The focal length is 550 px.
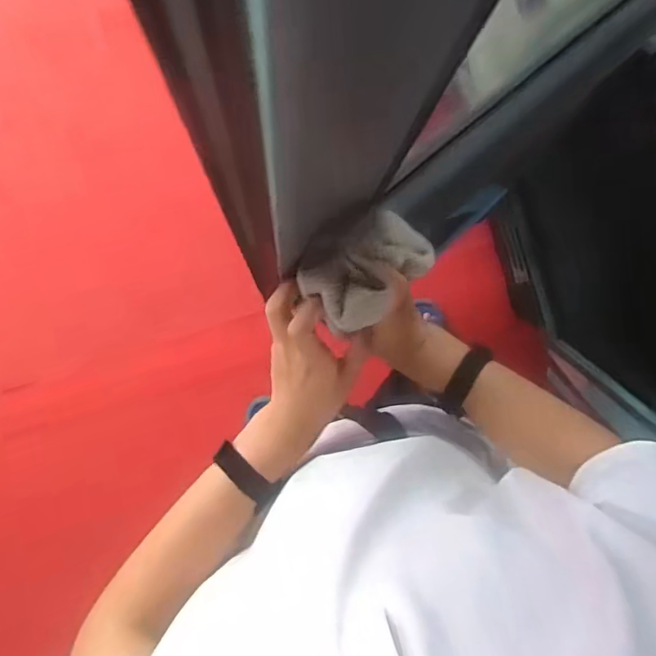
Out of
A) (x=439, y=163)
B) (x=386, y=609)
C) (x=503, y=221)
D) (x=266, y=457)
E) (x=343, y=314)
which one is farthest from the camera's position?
(x=503, y=221)

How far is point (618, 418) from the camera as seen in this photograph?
108.7 cm

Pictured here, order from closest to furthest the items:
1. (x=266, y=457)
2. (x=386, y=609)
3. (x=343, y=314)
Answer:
(x=386, y=609) < (x=343, y=314) < (x=266, y=457)

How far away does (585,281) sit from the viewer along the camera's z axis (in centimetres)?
128.3

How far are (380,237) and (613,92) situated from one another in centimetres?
88.0

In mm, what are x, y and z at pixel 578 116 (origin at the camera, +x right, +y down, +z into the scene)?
(518, -437, 1128)

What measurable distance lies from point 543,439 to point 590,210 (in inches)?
34.01

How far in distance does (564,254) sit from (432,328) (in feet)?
2.896

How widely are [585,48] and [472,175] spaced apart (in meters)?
0.194

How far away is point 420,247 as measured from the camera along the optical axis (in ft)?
1.566

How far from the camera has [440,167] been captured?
0.666m

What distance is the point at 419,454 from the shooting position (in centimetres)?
48.5

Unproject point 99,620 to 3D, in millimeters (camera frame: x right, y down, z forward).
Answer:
(-182, 233, 435)

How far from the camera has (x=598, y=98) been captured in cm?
109.0

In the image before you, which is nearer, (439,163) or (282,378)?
(282,378)

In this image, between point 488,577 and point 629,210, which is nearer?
point 488,577

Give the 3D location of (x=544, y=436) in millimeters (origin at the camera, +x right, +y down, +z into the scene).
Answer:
(202, 101, 510)

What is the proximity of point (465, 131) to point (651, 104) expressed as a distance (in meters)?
0.615

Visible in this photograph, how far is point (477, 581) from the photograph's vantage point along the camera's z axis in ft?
0.954

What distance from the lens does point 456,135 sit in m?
0.655

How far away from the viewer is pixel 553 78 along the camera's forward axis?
2.224 feet

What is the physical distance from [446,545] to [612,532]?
0.090m

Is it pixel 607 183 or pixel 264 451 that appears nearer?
pixel 264 451
